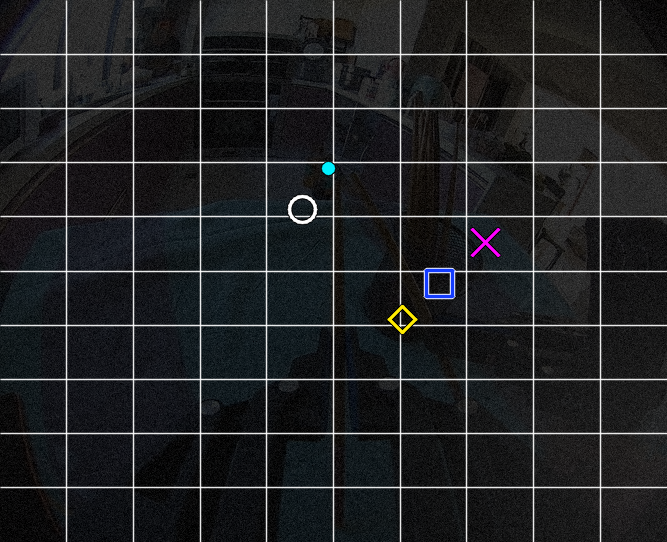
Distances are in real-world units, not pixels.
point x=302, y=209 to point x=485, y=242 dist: 34.8 cm
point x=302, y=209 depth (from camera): 33.7 cm
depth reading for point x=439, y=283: 18.3 cm
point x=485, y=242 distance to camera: 43.4 cm
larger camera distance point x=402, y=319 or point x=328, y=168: point x=328, y=168
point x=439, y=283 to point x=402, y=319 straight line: 5.5 cm
